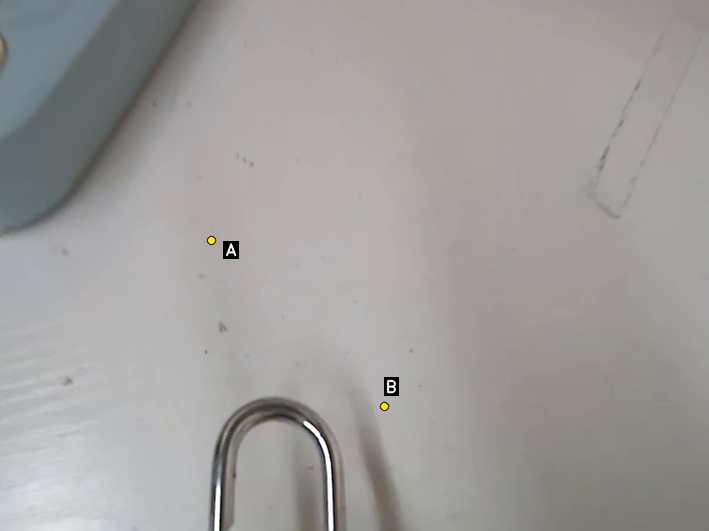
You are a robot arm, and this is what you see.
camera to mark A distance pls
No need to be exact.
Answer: 16 centimetres.
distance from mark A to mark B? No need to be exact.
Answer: 7 centimetres.
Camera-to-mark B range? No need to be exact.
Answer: 15 centimetres.
